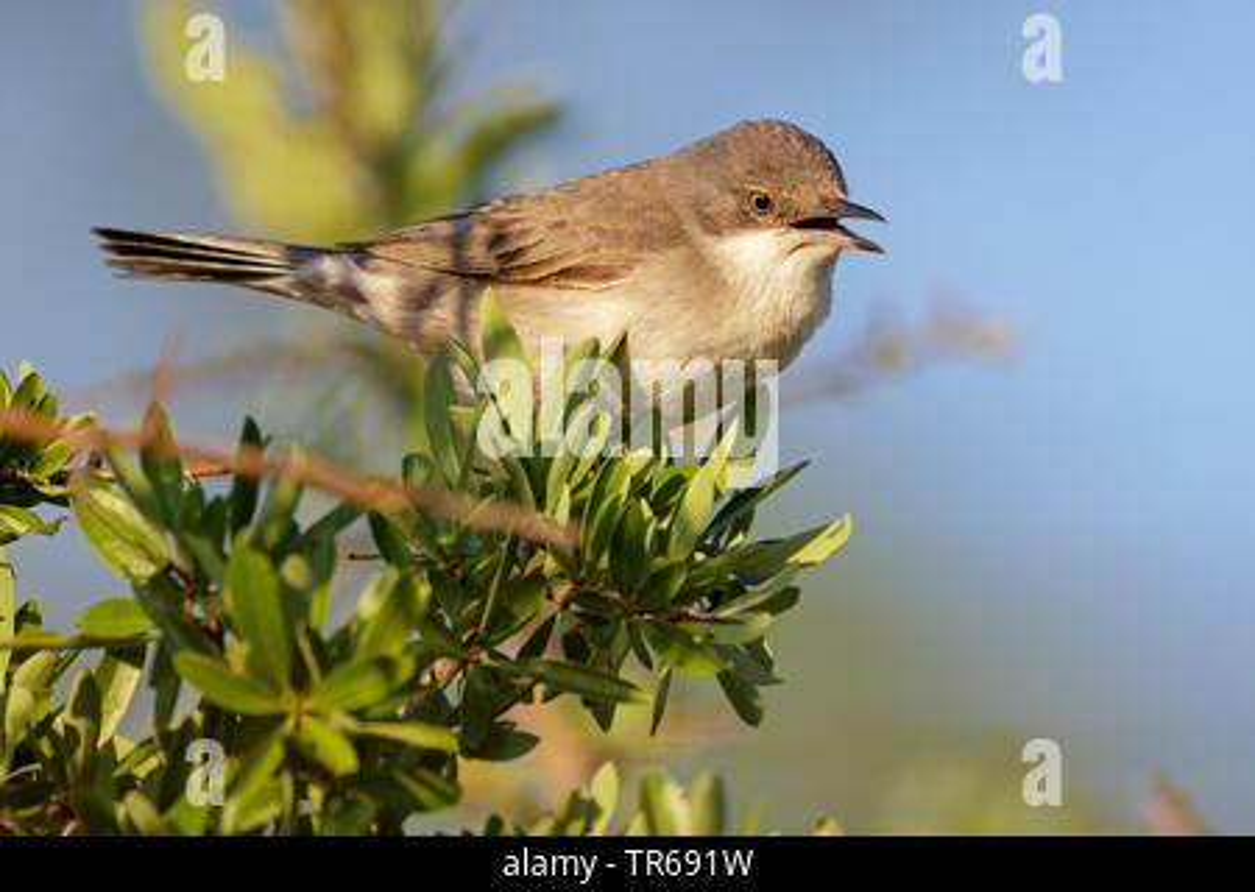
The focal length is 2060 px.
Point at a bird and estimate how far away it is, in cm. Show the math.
Location: (584, 255)
Endpoints: (115, 266), (874, 243)
Size in the image = √((874 − 115)² + (266 − 243)²) = 759 px
Physical size ≈ 12.9 cm
Depth = focal length × physical size / size in the image = 2060 × 12.9 / 759 = 35.0 cm
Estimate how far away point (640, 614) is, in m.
0.211
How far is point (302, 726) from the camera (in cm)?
19.0
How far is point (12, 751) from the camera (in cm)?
20.1
